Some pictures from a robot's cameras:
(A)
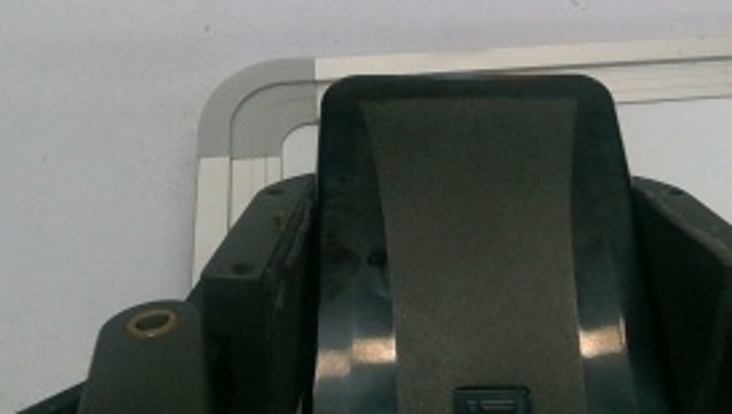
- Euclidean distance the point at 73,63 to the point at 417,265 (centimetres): 11.8
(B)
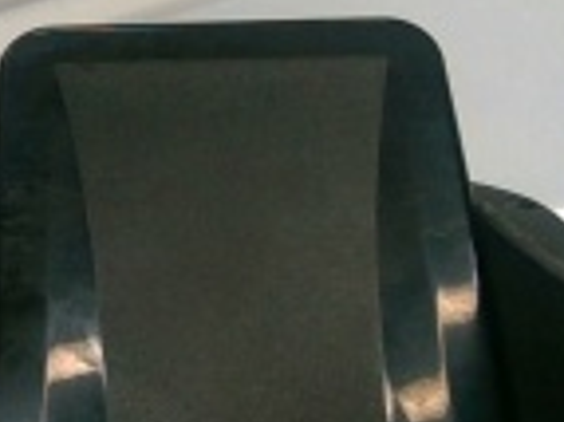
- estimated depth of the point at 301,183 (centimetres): 8.7
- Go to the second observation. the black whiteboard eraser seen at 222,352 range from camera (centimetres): 7.8
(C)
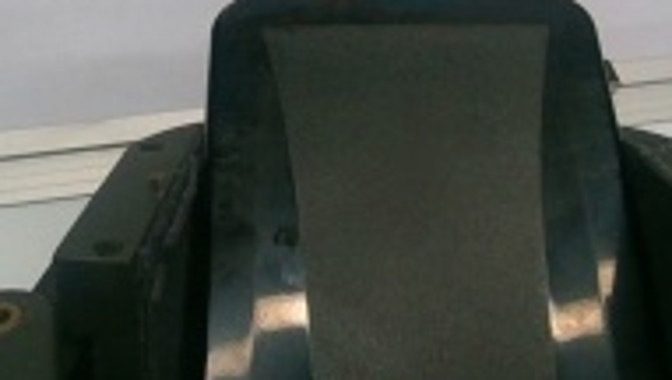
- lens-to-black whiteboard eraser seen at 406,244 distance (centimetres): 8.2
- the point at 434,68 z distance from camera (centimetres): 9.0
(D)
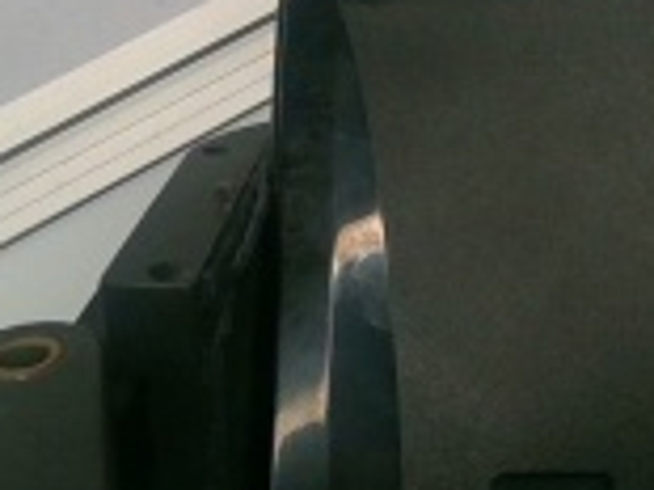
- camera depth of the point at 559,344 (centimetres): 7.4
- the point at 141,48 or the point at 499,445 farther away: point at 141,48
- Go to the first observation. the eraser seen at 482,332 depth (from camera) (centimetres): 7.6
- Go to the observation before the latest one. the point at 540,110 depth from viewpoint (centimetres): 8.9
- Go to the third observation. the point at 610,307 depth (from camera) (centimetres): 8.0
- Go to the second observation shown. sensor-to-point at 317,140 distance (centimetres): 8.9
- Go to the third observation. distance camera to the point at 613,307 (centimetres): 8.0
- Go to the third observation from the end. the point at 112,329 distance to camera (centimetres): 7.7
